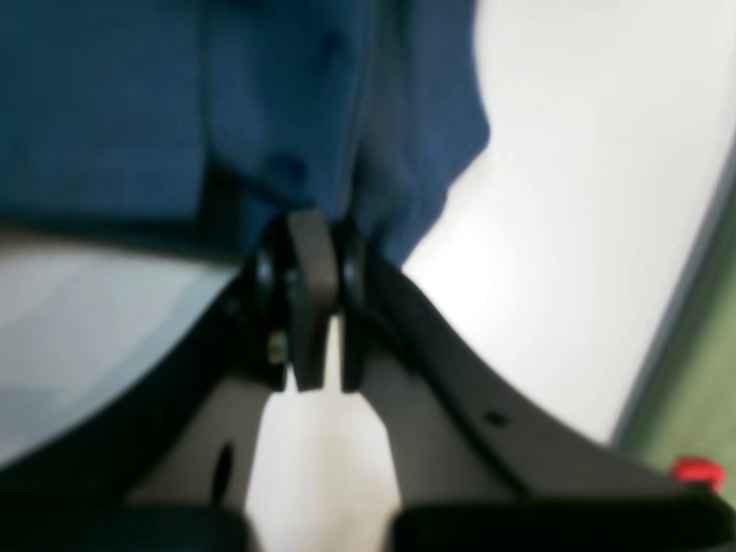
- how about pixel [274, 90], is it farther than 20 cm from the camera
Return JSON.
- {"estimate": false}
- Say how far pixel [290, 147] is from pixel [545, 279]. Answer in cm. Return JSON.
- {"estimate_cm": 9.7}
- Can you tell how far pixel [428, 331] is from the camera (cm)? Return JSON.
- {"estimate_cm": 7.7}
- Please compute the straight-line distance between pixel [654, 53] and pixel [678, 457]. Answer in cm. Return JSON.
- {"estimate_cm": 15.9}
